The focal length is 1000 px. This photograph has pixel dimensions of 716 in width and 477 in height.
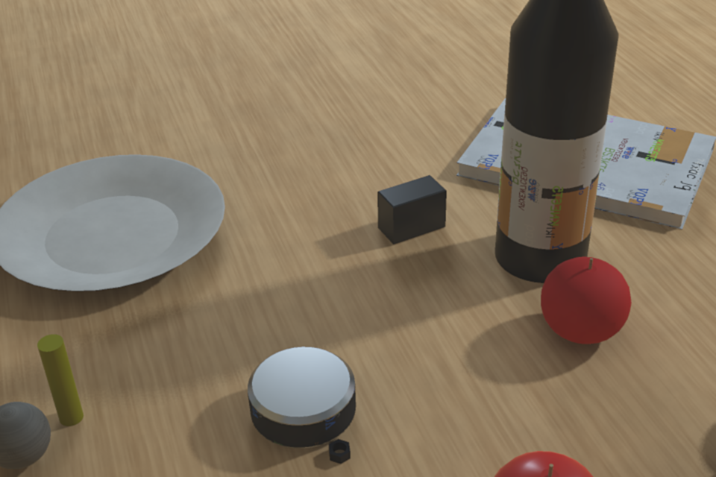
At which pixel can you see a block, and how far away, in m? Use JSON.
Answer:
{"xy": [412, 209], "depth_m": 0.969}

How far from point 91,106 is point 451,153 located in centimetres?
44.8

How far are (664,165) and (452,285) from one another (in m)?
0.291

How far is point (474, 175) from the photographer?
1071mm

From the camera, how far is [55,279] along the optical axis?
36.61 inches

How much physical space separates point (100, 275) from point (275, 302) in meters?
0.173

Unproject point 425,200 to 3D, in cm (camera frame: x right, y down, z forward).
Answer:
(6.5, -3.7, 97.1)

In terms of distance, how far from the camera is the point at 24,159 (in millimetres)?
1129

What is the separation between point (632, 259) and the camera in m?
0.956

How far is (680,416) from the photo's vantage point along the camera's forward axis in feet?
2.609

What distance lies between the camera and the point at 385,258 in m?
0.967

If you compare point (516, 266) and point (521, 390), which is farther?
point (516, 266)

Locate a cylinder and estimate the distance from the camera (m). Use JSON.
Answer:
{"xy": [60, 379], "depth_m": 0.773}

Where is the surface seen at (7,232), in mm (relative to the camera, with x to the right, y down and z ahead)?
(-346, -6, 986)

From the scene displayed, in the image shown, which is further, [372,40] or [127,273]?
[372,40]

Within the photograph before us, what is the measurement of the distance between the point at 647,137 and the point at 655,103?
0.366 ft

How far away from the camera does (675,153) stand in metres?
1.073

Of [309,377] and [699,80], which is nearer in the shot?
[309,377]

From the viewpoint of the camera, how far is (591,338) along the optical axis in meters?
0.835
